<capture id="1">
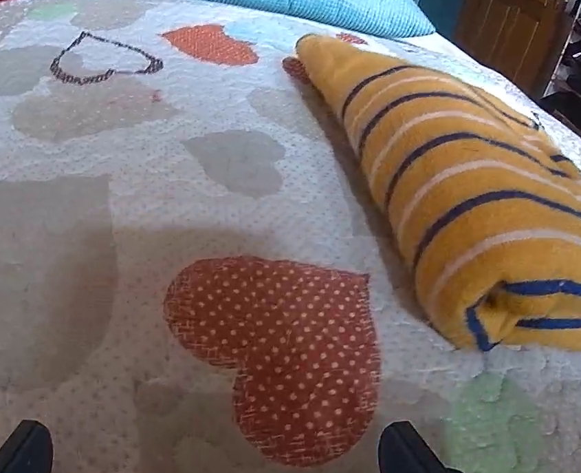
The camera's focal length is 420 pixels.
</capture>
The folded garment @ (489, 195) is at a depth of 157 mm.
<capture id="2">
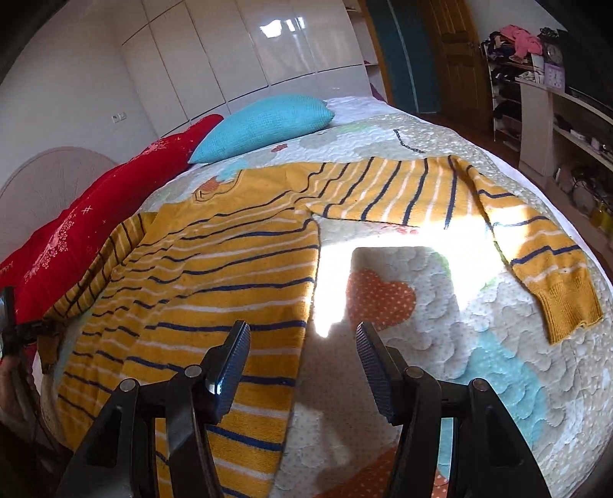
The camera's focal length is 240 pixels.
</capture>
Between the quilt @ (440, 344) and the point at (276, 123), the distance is 603 mm.
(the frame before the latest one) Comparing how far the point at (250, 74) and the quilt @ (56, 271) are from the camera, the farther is the point at (250, 74).
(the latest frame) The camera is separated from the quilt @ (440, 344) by 127 mm.
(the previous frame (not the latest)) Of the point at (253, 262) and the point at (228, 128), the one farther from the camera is the point at (228, 128).
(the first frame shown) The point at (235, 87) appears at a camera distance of 326 mm.
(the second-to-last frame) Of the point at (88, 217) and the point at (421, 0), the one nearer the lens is the point at (88, 217).
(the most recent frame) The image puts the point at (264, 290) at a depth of 201 mm.
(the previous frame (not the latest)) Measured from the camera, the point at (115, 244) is 174 mm away.
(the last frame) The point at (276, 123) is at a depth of 532 mm.
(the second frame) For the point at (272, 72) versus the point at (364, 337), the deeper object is the point at (272, 72).
